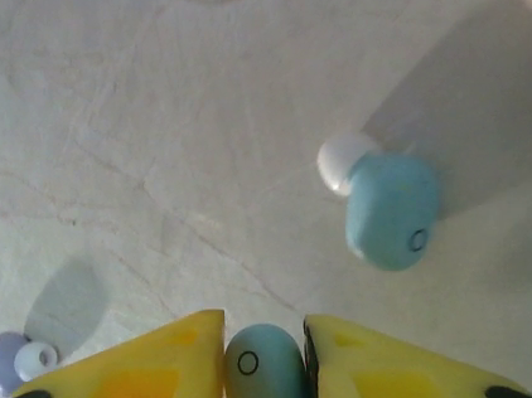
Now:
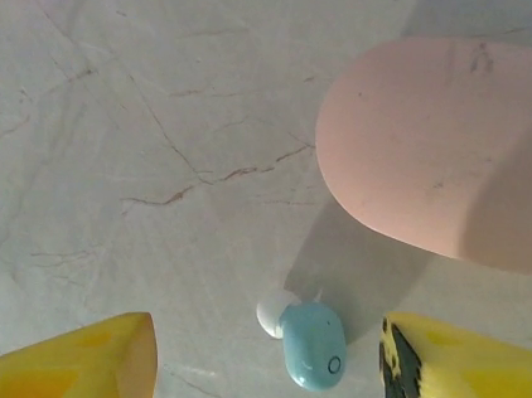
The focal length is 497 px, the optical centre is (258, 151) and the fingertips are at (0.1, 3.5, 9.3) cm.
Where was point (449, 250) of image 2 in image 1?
out of view
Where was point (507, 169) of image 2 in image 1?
out of view
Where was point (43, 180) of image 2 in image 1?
out of view
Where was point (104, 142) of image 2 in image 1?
out of view
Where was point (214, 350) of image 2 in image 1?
[242, 202]
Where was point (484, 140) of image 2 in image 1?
out of view
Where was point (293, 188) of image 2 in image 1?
out of view
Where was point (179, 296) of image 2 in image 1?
[210, 128]
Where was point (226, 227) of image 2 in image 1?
[294, 43]
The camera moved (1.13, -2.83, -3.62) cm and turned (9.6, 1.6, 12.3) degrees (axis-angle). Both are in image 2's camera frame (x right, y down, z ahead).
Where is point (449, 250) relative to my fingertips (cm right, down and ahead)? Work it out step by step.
In image 1: out of view, so can't triangulate
Depth by eye ≈ 9.3 cm
Right of the camera = (x - centre x) * depth / focal length = (449 - 258) * 9.3 / 497 = 3.6 cm
Down from the camera = (y - centre y) * depth / focal length = (250 - 151) * 9.3 / 497 = 1.9 cm
From the fingertips = (right, down, depth) - fingertips = (3.6, 1.9, 9.3) - (0.1, 3.5, 9.3) = (3.5, -1.6, 0.0) cm
Between the fingers? maybe
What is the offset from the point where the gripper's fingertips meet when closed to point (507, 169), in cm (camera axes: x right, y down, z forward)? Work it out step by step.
In image 1: out of view, so can't triangulate
Depth by eye ≈ 8.5 cm
Right of the camera = (x - centre x) * depth / focal length = (507 - 258) * 8.5 / 497 = 4.3 cm
Down from the camera = (y - centre y) * depth / focal length = (169 - 151) * 8.5 / 497 = 0.3 cm
From the fingertips = (right, down, depth) - fingertips = (4.3, 0.3, 8.5) - (0.1, 3.5, 9.3) = (4.2, -3.2, -0.8) cm
Between the fingers? no
